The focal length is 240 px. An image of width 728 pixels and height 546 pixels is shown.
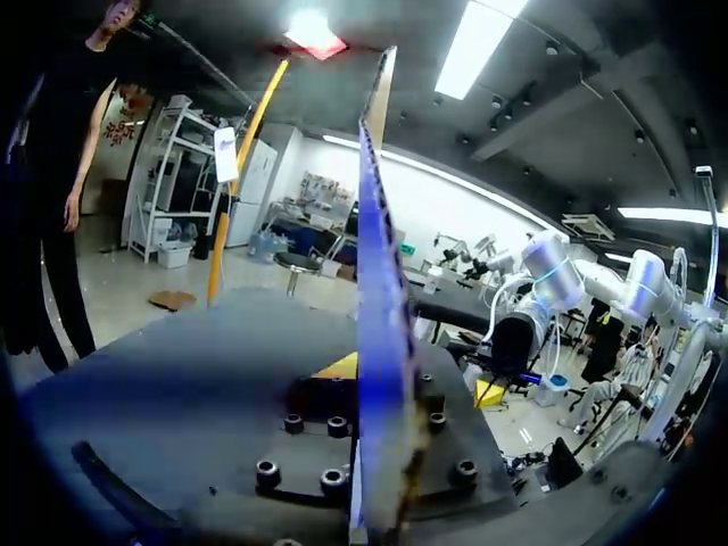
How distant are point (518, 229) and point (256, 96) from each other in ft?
20.347

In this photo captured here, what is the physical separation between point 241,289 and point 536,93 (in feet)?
10.674

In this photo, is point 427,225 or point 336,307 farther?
point 427,225

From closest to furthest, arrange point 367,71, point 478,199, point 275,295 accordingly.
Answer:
point 275,295 → point 367,71 → point 478,199

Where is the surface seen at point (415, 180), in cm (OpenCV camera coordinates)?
(103.3, -181.1, 471.2)

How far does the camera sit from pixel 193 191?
2.409 metres

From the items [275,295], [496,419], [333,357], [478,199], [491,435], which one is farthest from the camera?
[478,199]

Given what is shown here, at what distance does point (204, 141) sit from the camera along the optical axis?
228.8 cm

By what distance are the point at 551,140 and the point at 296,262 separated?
393.8 centimetres

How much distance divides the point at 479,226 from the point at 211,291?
5.077 metres

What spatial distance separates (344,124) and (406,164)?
1.569 metres

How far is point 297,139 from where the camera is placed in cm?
443.6

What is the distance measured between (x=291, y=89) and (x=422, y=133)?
2.716m

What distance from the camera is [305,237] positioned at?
4.374 m

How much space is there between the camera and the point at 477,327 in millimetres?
1287

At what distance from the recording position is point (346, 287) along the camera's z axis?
3.823 meters

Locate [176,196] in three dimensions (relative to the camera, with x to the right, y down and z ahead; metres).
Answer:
(-2.265, -0.850, 2.127)

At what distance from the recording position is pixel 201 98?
2.861 m

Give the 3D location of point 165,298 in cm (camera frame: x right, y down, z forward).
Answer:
(-170.7, 26.8, 150.6)

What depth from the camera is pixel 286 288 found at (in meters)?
2.840

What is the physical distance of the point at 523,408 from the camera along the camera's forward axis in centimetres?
158.6

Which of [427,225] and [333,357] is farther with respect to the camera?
[427,225]

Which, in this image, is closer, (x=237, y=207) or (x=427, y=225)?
(x=237, y=207)
